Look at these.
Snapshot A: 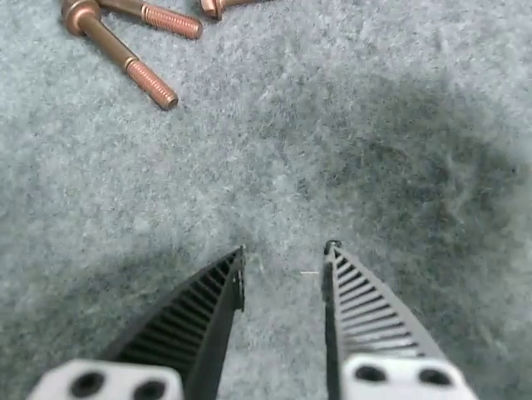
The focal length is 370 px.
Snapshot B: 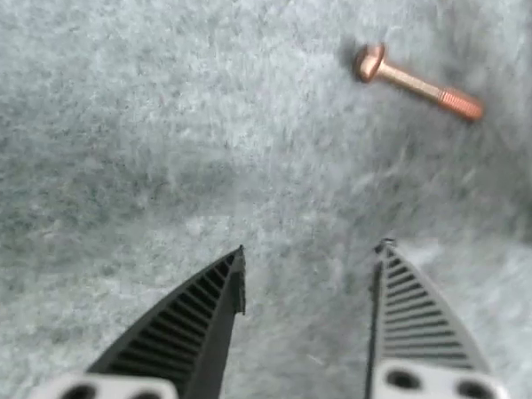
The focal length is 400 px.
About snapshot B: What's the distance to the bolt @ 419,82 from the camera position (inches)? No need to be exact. 8
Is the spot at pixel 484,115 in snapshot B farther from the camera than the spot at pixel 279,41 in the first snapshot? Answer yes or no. Yes.
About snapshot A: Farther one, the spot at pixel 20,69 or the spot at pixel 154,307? spot at pixel 20,69
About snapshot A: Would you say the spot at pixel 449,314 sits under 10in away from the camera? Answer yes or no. Yes.
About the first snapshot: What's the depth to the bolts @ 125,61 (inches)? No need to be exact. 7
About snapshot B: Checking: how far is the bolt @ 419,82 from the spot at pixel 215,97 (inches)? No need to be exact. 4
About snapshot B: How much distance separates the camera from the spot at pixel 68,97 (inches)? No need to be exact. 7
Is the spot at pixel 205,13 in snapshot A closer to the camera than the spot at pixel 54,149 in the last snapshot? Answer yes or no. No.
